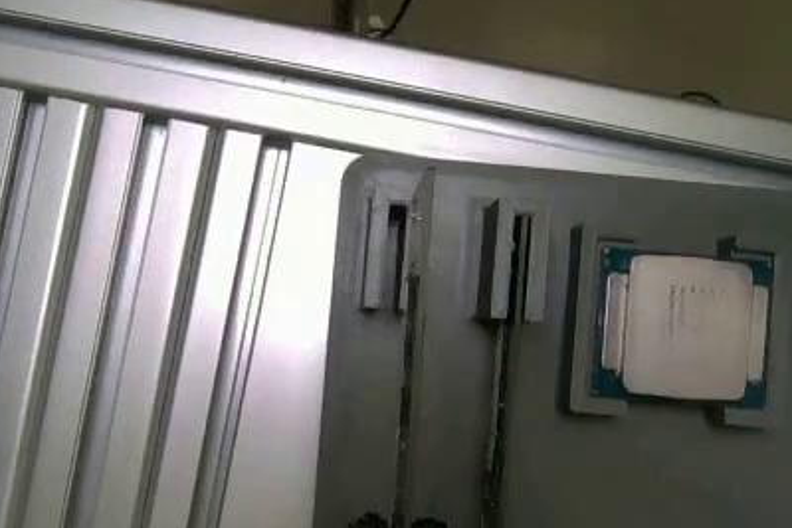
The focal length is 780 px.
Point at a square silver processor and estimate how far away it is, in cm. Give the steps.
Position in the image: (686, 317)
Opposite edges: (607, 322), (767, 334)
Size in the image = √((767 - 607)² + (334 - 322)²) = 160 px
Physical size ≈ 4.9 cm
Distance from the camera = focal length × physical size / size in the image = 780 × 4.9 / 160 = 23.9 cm
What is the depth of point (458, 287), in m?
0.243
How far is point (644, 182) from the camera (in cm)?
24.6
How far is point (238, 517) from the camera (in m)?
0.246
